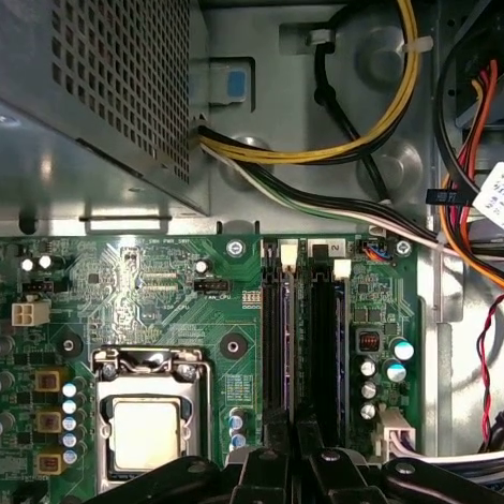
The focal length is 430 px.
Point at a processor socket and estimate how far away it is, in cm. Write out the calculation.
Pixel: (152, 390)
Edges: (97, 419), (210, 414)
Apparent size = sqrt((210 - 97)^2 + (419 - 414)^2) = 113 px
Real size: about 4.9 cm
Distance = focal length * real size / apparent size = 430 * 4.9 / 113 = 18.6 cm
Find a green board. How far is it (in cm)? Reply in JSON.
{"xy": [119, 300], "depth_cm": 19.0}
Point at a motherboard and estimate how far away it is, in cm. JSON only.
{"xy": [92, 359], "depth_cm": 18.7}
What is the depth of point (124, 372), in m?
0.185
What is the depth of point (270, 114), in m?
0.197
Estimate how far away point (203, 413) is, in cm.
18.6
